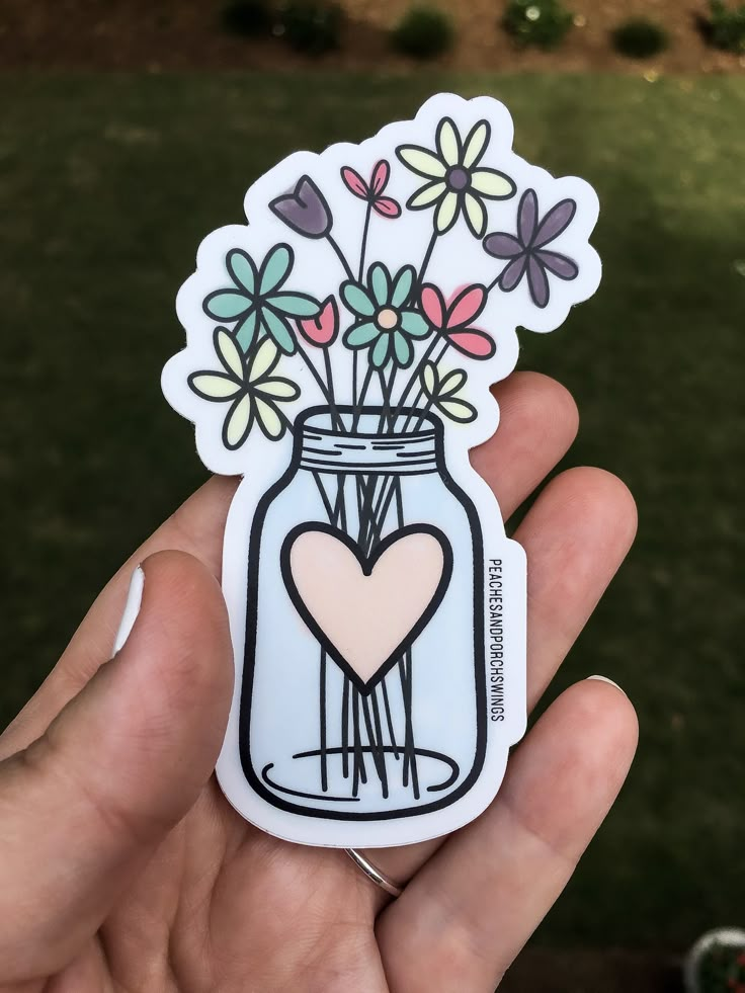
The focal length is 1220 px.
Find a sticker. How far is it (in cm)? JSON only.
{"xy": [376, 464], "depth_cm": 16.4}
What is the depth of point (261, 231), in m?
0.167
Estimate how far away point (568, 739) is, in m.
0.164
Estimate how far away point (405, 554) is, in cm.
16.3
